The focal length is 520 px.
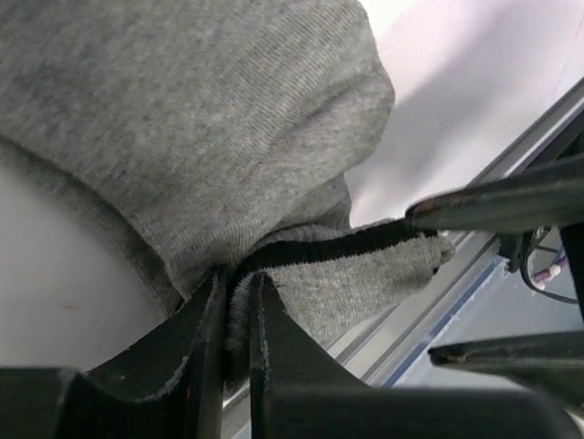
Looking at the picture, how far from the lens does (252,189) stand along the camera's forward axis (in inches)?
5.58

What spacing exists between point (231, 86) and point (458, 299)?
0.23 meters

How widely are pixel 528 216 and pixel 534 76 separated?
0.19m

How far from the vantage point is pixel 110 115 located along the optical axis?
11.4cm

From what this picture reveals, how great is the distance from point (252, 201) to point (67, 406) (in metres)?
0.11

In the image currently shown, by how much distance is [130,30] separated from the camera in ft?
0.37

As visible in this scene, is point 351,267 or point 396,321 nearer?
point 351,267

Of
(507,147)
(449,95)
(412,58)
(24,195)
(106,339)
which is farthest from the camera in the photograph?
(507,147)

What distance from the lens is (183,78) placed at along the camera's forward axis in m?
0.12

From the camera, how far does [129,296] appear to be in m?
0.14

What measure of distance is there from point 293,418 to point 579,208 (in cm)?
14.3

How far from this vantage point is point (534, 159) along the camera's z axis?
342 mm

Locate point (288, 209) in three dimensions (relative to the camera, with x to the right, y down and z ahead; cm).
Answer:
(-0.1, -0.3, 15.0)

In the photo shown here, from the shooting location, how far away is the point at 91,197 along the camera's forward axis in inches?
4.74

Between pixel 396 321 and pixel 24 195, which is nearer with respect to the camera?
pixel 24 195

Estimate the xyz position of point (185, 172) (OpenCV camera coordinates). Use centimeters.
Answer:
(-2.7, -1.2, 13.1)

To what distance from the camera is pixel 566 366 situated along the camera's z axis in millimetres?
123

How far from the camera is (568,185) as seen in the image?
0.13 m

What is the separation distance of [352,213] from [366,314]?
5.9 cm

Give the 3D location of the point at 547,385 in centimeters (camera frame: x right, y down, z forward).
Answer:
(7.4, 4.8, 15.2)

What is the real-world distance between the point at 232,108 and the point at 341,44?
0.04m

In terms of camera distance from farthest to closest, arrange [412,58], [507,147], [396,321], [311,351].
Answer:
[507,147], [396,321], [412,58], [311,351]

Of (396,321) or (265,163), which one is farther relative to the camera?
(396,321)
